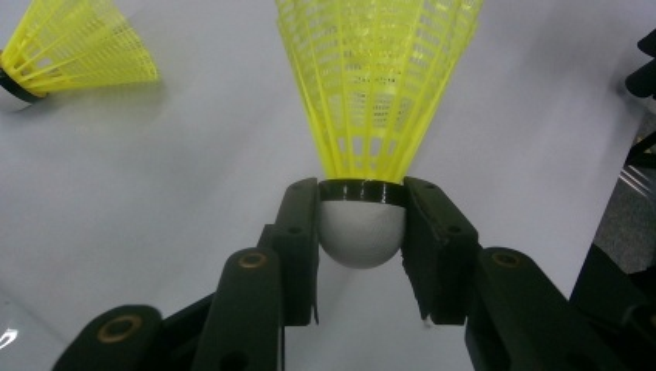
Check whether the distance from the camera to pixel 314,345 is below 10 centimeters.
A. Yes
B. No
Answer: B. No
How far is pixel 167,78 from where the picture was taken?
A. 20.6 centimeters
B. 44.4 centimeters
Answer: A. 20.6 centimeters
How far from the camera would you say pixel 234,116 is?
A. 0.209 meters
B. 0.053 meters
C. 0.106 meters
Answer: A. 0.209 meters
